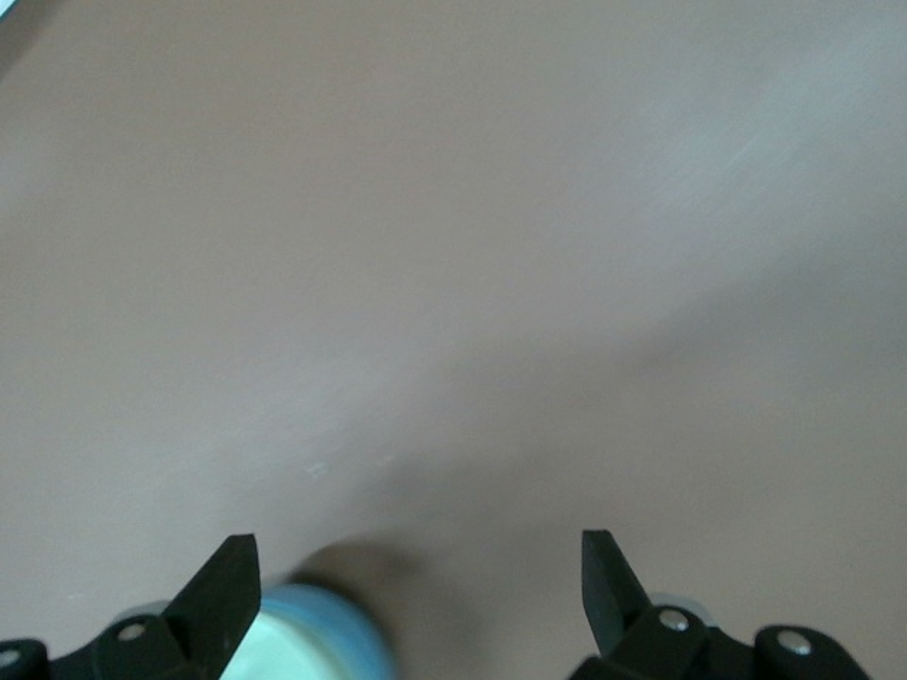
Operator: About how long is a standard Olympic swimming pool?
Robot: An Olympic swimming pool is 50 metres long.
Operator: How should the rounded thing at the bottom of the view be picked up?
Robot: Gently, by its sides or rim.
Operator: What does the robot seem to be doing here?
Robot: It seems to be moving its open gripper over a mostly bare surface, perhaps near a round object at the bottom edge.
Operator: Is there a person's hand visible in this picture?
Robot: No, there isn't.
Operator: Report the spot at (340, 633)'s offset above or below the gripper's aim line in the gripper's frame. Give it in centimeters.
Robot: 11.9 centimeters down
